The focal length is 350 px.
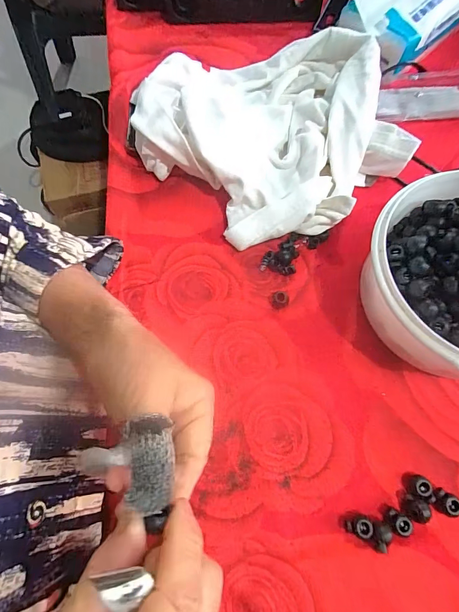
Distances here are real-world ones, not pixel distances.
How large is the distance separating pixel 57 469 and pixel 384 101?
1.547 ft

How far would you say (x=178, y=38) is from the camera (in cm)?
45.2

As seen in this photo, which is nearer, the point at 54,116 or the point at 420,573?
the point at 420,573

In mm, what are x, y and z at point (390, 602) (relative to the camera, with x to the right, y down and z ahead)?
(108, 199, 232)

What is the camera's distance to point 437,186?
28.0 cm

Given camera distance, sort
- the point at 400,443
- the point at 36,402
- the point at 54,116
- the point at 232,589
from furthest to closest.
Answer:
the point at 54,116
the point at 400,443
the point at 232,589
the point at 36,402

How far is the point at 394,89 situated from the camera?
392mm

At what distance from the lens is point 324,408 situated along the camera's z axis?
0.284m

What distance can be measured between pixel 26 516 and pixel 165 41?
52.9 cm

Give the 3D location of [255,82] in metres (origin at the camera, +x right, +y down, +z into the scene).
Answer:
(0.029, -0.247, 0.383)

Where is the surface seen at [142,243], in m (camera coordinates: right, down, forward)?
(-0.085, -0.061, 0.339)

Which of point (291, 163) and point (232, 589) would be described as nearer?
point (232, 589)

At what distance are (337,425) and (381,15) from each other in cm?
43.4

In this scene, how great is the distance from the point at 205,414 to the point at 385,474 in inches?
6.08

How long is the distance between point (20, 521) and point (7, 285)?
0.167 m

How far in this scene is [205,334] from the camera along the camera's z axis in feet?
0.996

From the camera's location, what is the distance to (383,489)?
0.261 m

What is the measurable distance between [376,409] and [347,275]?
12.0cm

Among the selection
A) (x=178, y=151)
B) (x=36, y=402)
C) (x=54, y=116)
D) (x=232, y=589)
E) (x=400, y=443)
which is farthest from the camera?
(x=54, y=116)

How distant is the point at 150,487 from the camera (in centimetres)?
16.8

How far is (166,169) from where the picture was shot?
1.161ft

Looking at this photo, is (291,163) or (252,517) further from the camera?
(291,163)

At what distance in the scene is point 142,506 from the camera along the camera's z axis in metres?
0.162
